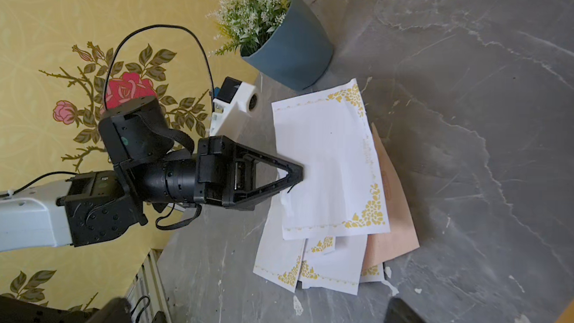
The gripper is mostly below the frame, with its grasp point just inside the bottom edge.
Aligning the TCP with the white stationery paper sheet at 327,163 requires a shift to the right.
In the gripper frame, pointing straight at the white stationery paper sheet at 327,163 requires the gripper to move down.
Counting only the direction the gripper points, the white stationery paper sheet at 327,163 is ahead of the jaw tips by 18.5 cm.
